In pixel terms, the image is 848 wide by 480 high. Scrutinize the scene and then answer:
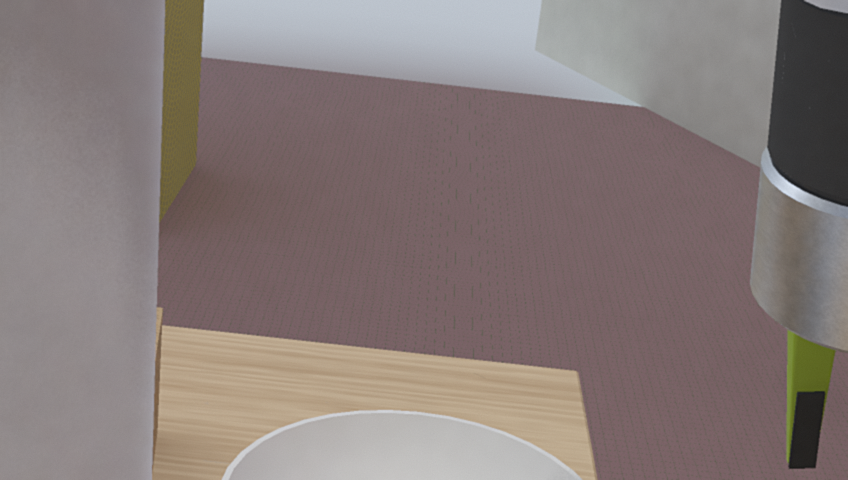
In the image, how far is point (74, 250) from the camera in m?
0.220

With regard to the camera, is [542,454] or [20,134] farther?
[542,454]

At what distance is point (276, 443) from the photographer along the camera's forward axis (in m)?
0.654

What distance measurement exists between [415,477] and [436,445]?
19mm

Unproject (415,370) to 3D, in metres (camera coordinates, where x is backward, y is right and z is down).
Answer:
(-0.847, -0.005, 0.082)

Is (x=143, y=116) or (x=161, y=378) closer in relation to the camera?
(x=143, y=116)

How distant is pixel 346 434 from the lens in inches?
26.76

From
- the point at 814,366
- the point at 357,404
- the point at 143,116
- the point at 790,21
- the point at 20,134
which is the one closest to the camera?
the point at 20,134

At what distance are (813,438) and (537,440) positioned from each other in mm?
281

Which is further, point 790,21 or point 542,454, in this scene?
point 542,454

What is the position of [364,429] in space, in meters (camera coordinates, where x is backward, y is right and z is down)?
(-0.684, -0.030, 0.097)

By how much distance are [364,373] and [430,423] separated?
0.153 meters

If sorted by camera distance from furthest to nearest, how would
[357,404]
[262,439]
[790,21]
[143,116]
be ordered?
1. [357,404]
2. [262,439]
3. [790,21]
4. [143,116]

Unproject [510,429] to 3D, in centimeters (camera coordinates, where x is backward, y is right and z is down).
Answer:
(-78.7, 5.1, 11.1)

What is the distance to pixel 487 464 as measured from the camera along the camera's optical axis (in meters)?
0.679

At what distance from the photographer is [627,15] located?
523.3 centimetres

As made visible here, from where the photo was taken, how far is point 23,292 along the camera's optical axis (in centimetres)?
21.4

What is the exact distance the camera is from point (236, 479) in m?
0.620

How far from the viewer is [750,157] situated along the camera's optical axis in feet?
15.073

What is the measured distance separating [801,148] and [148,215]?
214 mm

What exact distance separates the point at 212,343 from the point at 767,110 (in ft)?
12.802

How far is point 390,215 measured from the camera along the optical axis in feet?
12.143

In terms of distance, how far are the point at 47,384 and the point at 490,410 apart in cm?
59.8
